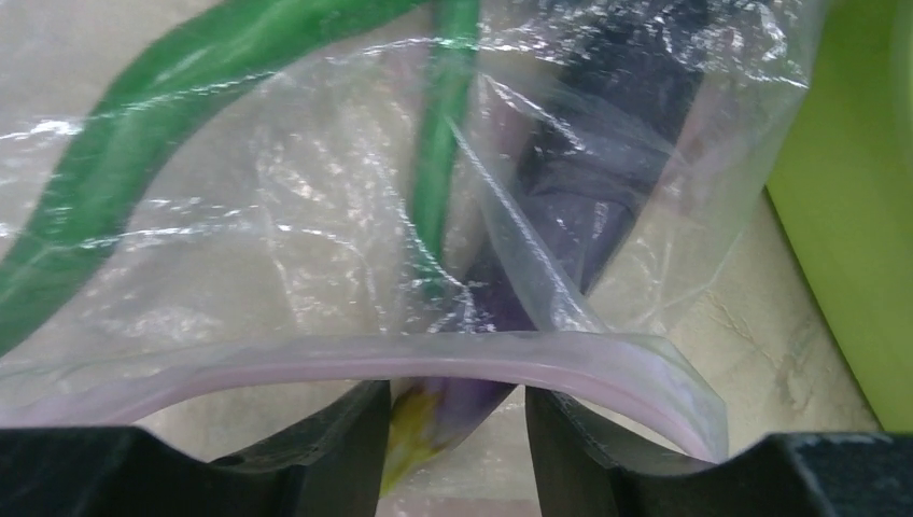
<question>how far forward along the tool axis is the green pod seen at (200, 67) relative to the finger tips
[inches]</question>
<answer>2.7 in</answer>
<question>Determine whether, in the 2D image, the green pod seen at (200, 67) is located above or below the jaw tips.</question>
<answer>above</answer>
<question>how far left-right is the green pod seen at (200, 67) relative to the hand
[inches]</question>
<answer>left: 3.2 in</answer>
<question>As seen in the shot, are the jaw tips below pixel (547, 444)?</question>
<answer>no</answer>
